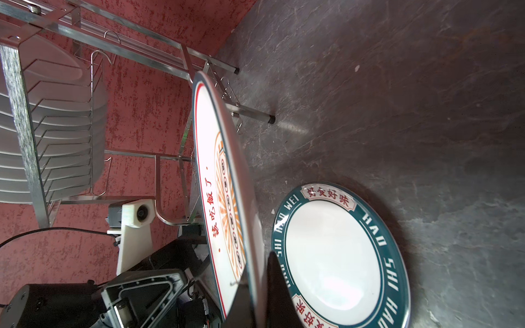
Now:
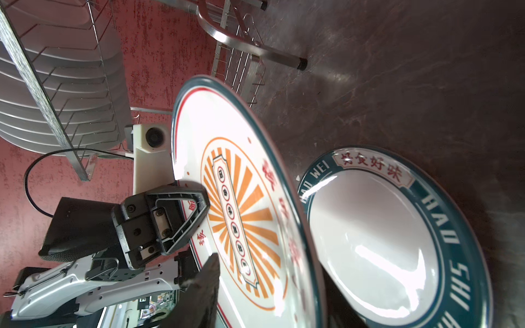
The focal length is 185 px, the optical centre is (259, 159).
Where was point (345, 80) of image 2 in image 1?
[305, 134]
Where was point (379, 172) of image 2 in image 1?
[334, 200]
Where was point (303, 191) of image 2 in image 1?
[278, 222]
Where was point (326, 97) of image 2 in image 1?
[292, 145]
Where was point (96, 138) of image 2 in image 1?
[67, 182]
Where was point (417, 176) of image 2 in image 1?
[358, 202]
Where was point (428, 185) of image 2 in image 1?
[365, 207]
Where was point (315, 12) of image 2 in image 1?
[279, 84]
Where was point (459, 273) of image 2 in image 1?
[390, 265]
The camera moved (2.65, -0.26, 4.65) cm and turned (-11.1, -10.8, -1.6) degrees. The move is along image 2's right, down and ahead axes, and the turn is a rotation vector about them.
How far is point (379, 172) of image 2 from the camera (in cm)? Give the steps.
Match in image 1: (334, 200)
Lens distortion: small
With the camera's turn undone = (334, 200) rotated by (11.1, 10.8, 1.6) degrees = (375, 168)
Disparity in x = 375 - 379 = -4 px, too small to triangulate
Estimated depth ≈ 16.3 cm
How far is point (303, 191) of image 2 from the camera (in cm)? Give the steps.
Match in image 1: (278, 222)
Lens distortion: small
With the camera's turn undone = (278, 222) rotated by (11.1, 10.8, 1.6) degrees = (311, 186)
Disparity in x = 311 - 303 = 8 px, too small to triangulate
Estimated depth ≈ 25.0 cm
